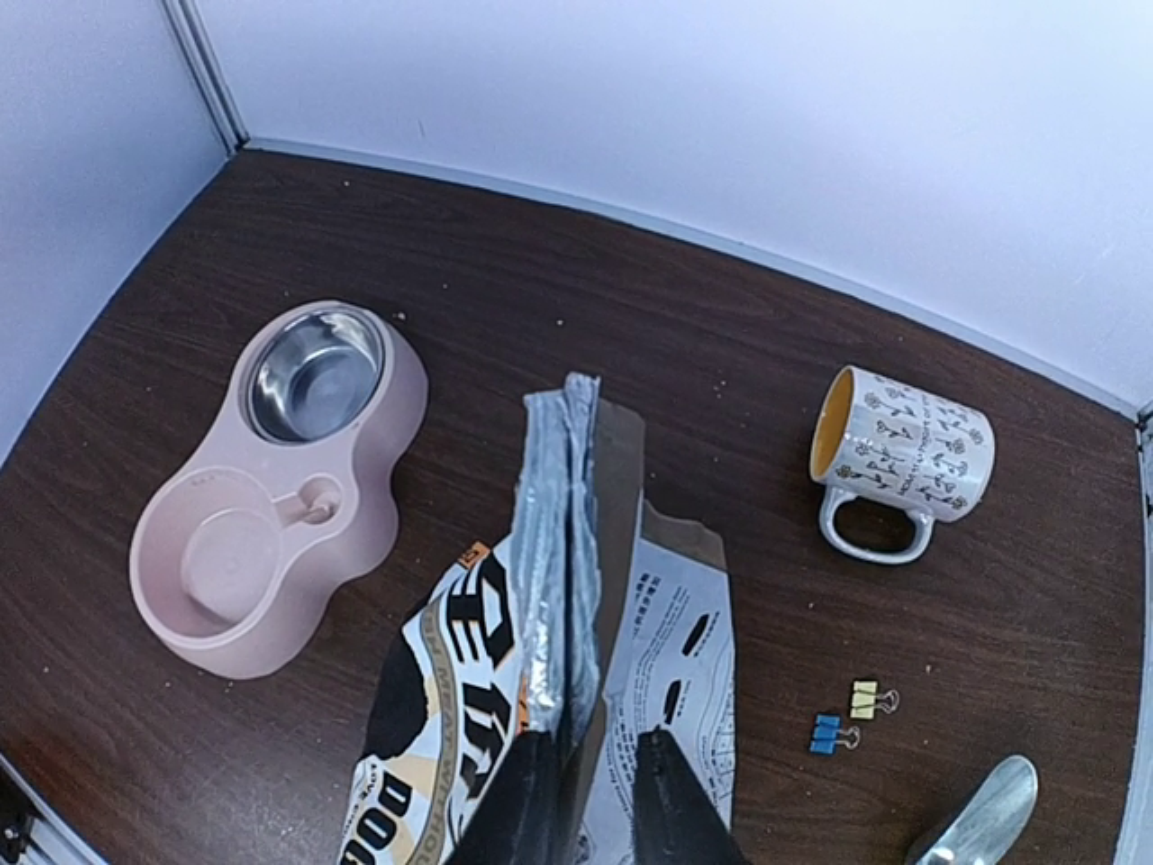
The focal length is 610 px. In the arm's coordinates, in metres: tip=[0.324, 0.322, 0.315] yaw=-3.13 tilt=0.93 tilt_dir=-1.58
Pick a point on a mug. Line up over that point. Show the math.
Mug: at (898, 446)
Where the gripper would land: (595, 755)
Error right in the image ≈ 0.207 m
Error up in the image ≈ 0.172 m
Image right, in the arm's axes = (cos(yaw), sin(yaw)) = (cos(-3.13), sin(-3.13)) = (-1.000, -0.012)
Image up, in the arm's axes = (-sin(yaw), cos(yaw)) = (0.012, -1.000)
Move = error right × image right + error up × image up = 0.207 × (-1.000, -0.012) + 0.172 × (0.012, -1.000) = (-0.205, -0.174) m
Goal = tip + move = (0.324, 0.322) + (-0.205, -0.174) = (0.119, 0.148) m
Distance to move = √((-0.205)² + (-0.174)²) = 0.269 m
Lined up before moving (within 0.02 m)? 0.269 ≥ 0.02, so no
